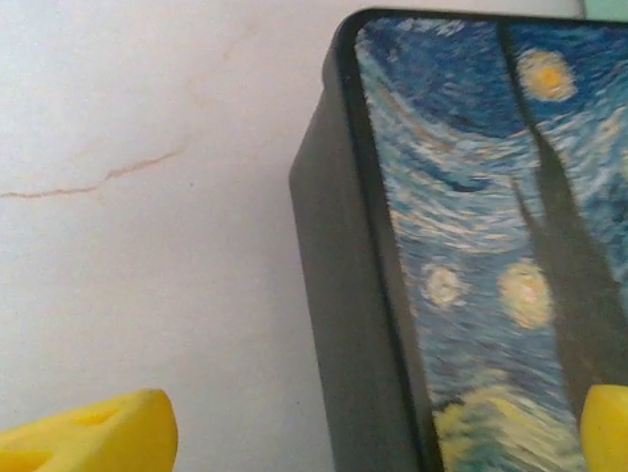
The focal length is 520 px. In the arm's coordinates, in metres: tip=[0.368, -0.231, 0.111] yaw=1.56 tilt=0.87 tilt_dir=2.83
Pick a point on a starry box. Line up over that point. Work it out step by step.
Starry box: at (543, 207)
Going straight down, the gripper lands at: (287, 419)
Gap right in the picture ≈ 0.045 m
Gap up in the picture ≈ 0.048 m
Picture right, in the arm's axes = (cos(yaw), sin(yaw)) = (cos(1.56), sin(1.56)) = (0.011, 1.000)
Picture up, in the arm's axes = (-sin(yaw), cos(yaw)) = (-1.000, 0.011)
Move = gap right × picture right + gap up × picture up = 0.045 × (0.011, 1.000) + 0.048 × (-1.000, 0.011) = (-0.048, 0.046) m
New position = tip + move = (0.368, -0.231) + (-0.048, 0.046) = (0.320, -0.185) m
Length of the move = √((-0.048)² + 0.046²) = 0.066 m
Already lined up (within 0.02 m)? 0.066 ≥ 0.02, so no
